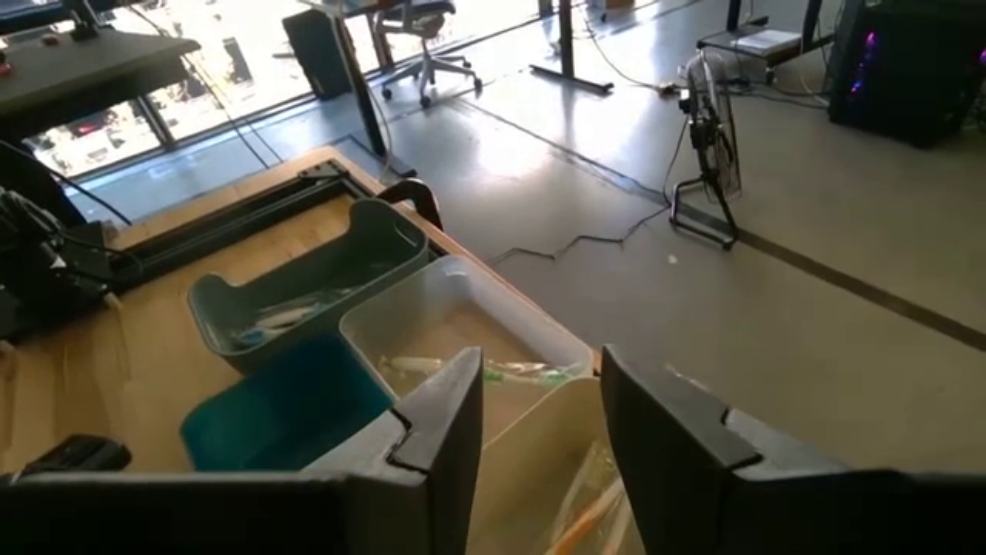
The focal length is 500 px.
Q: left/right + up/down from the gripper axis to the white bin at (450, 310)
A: 6.2 cm to the left, 14.3 cm down.
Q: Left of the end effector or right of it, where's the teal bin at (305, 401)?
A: Left.
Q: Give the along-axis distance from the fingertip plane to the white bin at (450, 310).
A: 34.1 cm.
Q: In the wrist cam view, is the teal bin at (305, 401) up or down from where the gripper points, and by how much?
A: 19.4 cm down.
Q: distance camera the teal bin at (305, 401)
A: 42.5 cm.
